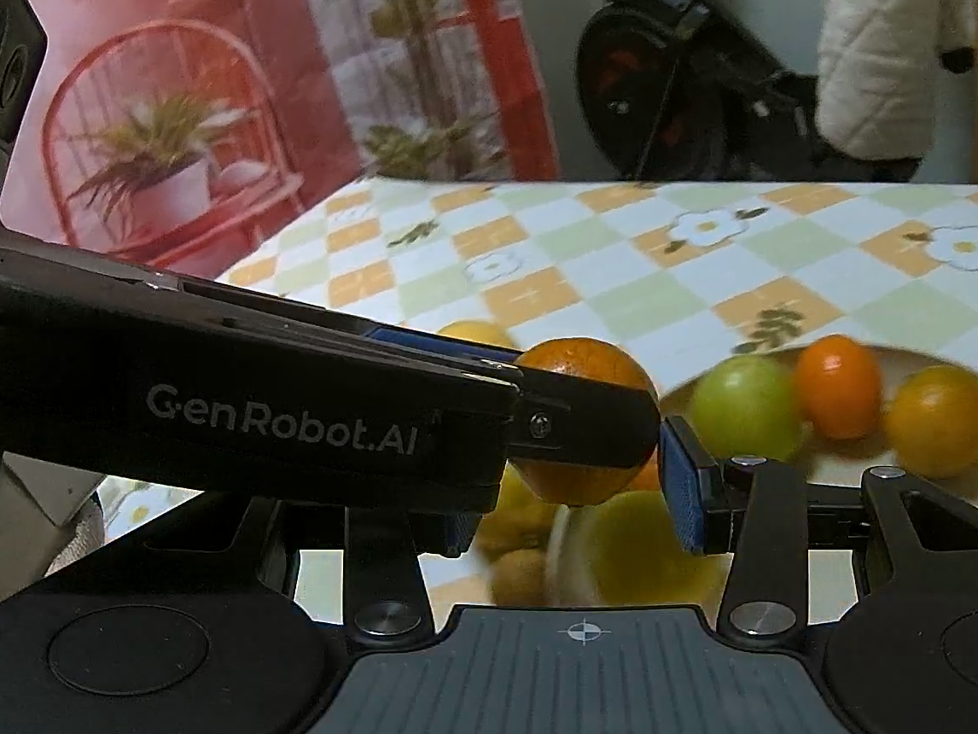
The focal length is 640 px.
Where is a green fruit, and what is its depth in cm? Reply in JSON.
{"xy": [745, 404], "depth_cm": 22.5}
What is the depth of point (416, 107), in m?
1.071
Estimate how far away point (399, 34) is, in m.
1.007
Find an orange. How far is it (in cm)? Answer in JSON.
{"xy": [835, 373], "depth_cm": 23.2}
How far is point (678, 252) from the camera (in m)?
0.415
